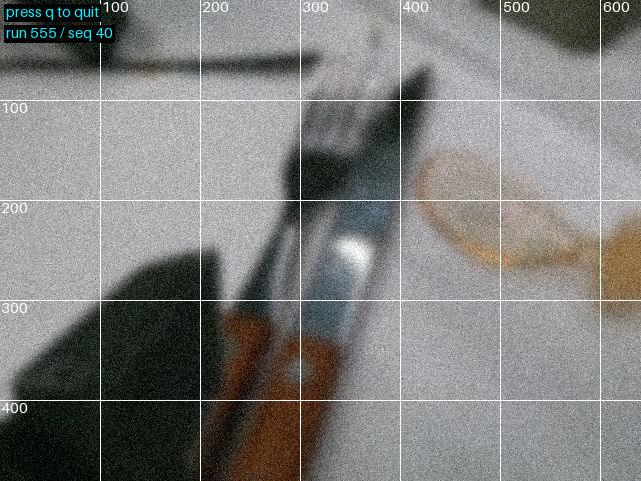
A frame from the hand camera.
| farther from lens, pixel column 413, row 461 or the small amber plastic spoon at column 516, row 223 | The small amber plastic spoon at column 516, row 223. |
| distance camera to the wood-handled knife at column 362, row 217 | 17.3 centimeters. |
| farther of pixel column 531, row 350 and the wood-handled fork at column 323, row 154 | The wood-handled fork at column 323, row 154. |
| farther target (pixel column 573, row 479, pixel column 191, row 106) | Pixel column 191, row 106. |
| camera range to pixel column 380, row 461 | 13.6 centimeters. |
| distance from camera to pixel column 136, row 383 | 7.0 centimeters. |
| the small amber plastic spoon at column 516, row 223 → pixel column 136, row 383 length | 12.3 centimeters. |
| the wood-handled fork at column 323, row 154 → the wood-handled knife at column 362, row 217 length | 3.2 centimeters. |
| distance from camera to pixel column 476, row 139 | 19.3 centimeters. |
